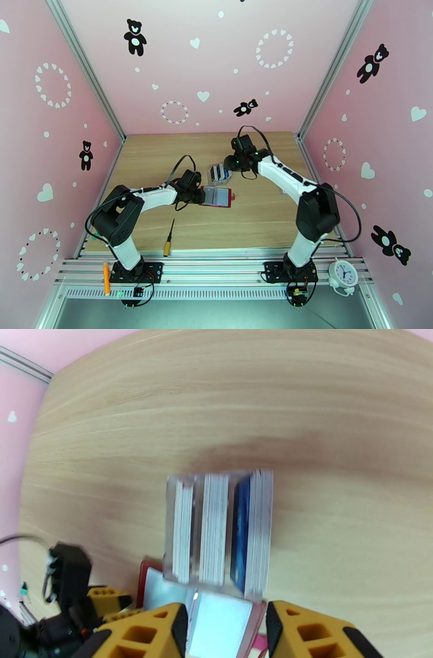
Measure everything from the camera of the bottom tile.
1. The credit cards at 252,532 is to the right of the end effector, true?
yes
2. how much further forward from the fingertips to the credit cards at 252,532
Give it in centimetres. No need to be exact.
7
